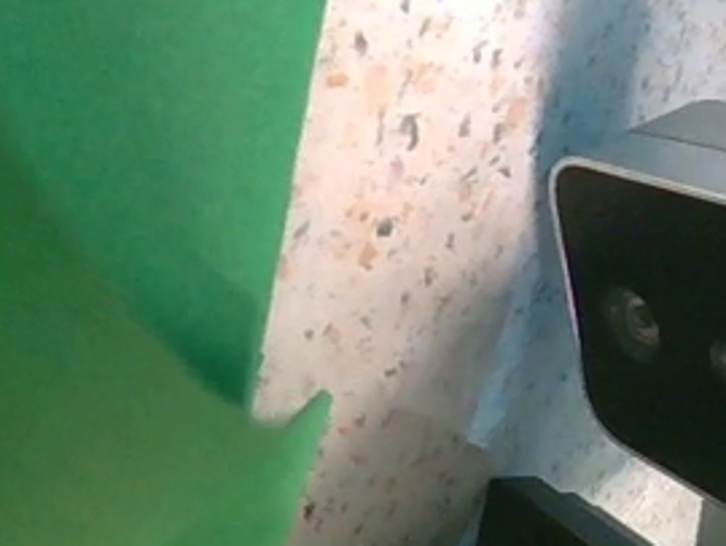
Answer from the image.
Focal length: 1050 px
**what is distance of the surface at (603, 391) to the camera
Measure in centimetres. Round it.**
Looks like 14 cm.

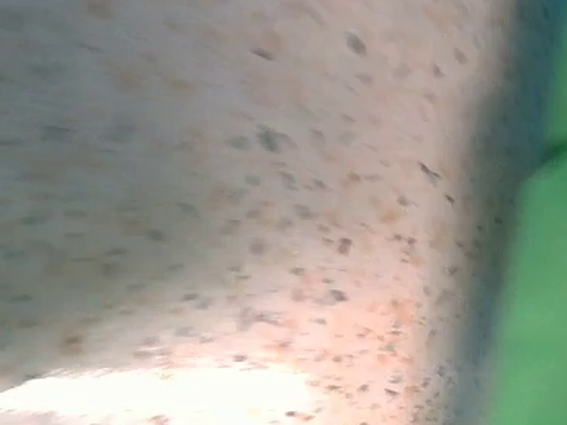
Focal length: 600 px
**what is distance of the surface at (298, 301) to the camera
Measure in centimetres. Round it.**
Looks like 13 cm.

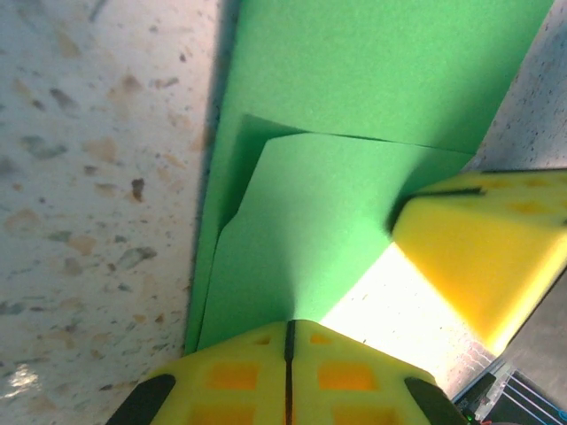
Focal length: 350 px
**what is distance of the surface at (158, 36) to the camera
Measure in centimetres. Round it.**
Looks like 4 cm.

